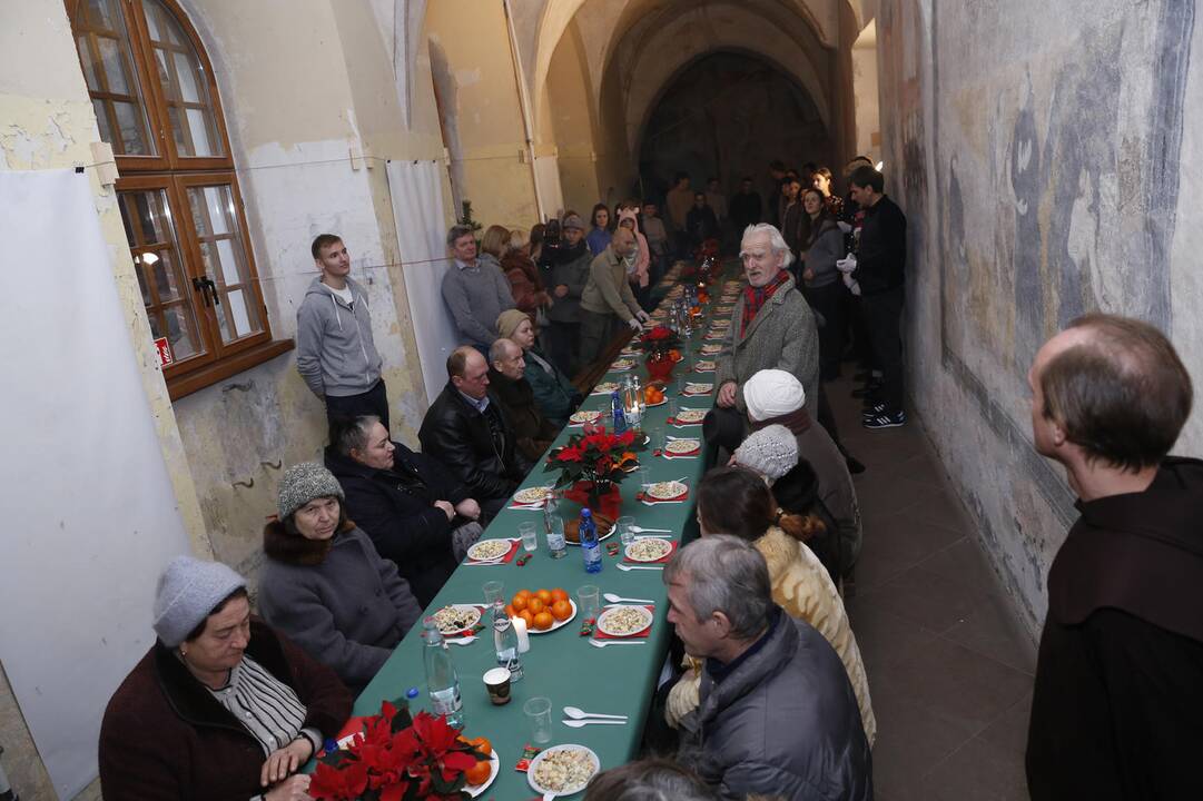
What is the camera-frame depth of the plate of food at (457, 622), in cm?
312.1
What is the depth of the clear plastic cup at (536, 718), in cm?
234.8
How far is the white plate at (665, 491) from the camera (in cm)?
404.3
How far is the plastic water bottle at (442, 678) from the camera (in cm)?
250.4
